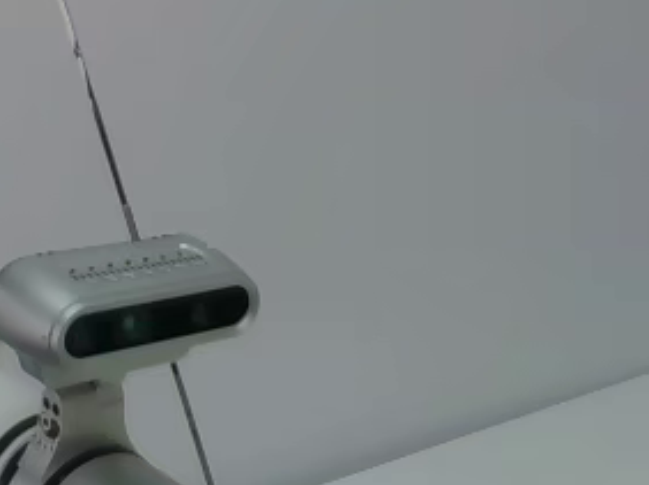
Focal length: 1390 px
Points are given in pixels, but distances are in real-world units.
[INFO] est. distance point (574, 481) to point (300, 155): 27.7 cm.
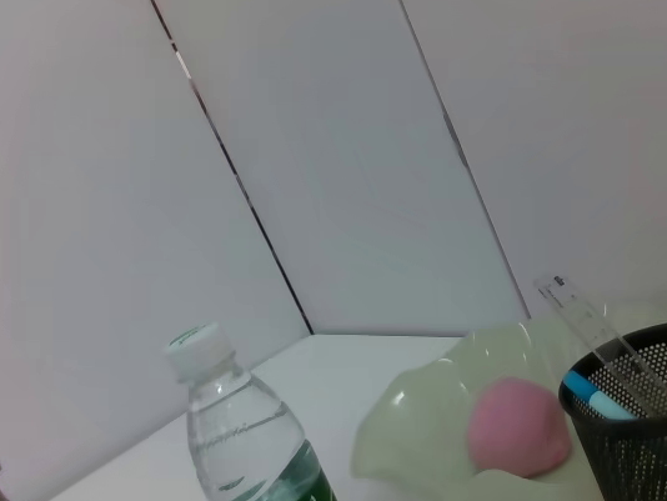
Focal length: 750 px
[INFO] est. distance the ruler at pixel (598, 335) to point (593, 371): 1.7 cm.
